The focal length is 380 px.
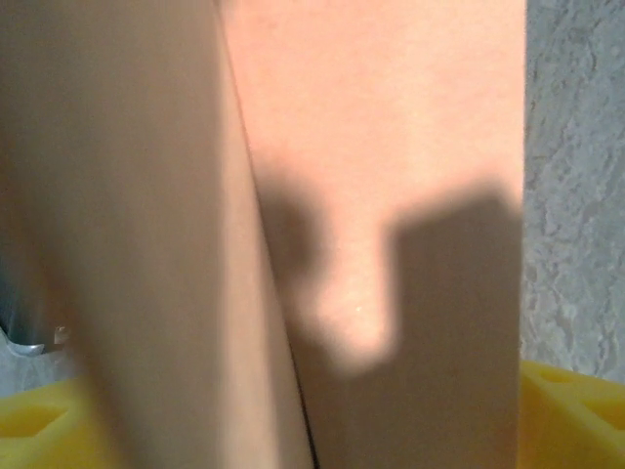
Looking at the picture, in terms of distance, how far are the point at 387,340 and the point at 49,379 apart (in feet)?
1.34

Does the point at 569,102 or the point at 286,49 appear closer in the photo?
the point at 286,49

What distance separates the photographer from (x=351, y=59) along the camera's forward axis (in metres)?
0.05

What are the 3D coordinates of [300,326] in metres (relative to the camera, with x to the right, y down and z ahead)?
(-0.003, 0.015, 0.061)

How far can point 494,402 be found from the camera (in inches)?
2.61

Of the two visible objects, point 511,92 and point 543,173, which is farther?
point 543,173

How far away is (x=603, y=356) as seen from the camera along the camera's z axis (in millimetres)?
123

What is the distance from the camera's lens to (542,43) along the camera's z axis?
0.13m

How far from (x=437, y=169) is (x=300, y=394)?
0.140 feet

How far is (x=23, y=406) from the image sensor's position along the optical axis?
0.07 meters

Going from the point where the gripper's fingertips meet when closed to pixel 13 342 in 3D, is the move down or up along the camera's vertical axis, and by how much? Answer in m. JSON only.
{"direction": "down", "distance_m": 0.030}

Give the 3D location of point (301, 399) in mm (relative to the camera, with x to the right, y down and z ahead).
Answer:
(-3, 28, 65)

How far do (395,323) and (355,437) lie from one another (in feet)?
0.07

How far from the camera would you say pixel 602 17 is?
4.84 inches

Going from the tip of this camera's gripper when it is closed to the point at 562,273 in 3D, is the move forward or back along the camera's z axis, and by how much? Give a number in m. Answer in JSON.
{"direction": "forward", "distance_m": 0.037}

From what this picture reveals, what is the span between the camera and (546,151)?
13.2cm

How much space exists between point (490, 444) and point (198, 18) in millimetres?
82

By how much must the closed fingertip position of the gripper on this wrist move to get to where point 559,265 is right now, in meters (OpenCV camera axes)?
(0.082, -0.025, 0.037)

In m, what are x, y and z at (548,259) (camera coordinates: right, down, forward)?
(0.080, 0.008, 0.132)

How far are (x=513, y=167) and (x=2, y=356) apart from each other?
54.3 centimetres

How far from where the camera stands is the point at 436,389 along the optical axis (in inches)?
2.52

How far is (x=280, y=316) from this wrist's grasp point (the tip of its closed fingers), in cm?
4.0

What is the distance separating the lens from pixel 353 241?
0.06 metres

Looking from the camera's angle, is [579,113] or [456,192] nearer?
[456,192]
